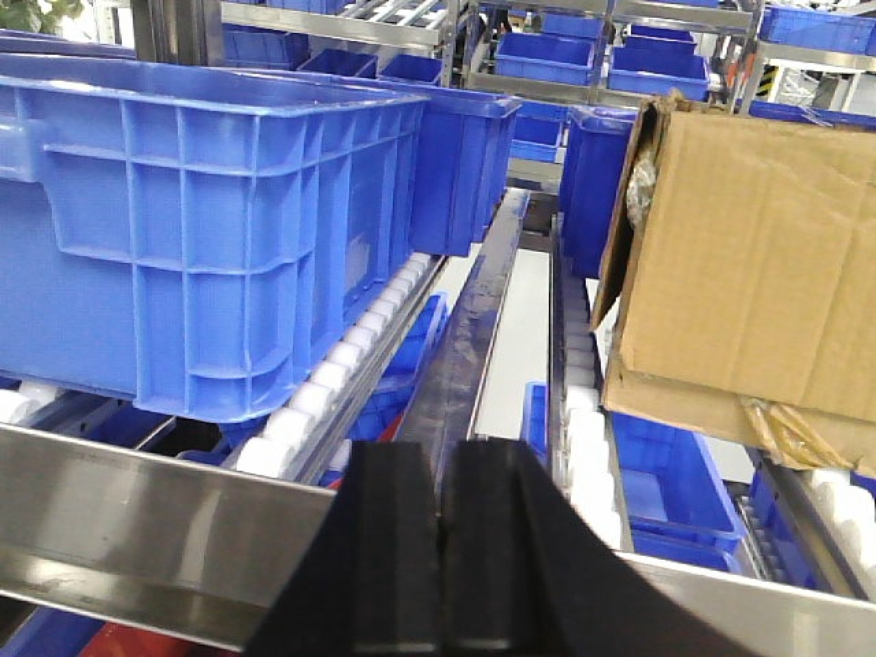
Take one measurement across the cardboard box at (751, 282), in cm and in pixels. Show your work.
Physical span ≈ 19.5 cm
Edge pixels: (725, 440), (779, 122)
Span in pixels = √((779 - 725)² + (440 - 122)²) = 323 px
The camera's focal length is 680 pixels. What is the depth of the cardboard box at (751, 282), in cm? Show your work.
Distance = focal length · physical span / span in pixels = 680 · 19.5 / 323 = 41.1 cm
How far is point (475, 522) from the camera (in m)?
0.092
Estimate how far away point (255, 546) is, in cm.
30.2
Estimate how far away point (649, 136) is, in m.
0.418
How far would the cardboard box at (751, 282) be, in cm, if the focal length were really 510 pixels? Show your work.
Distance = focal length · physical span / span in pixels = 510 · 19.5 / 323 = 30.8 cm
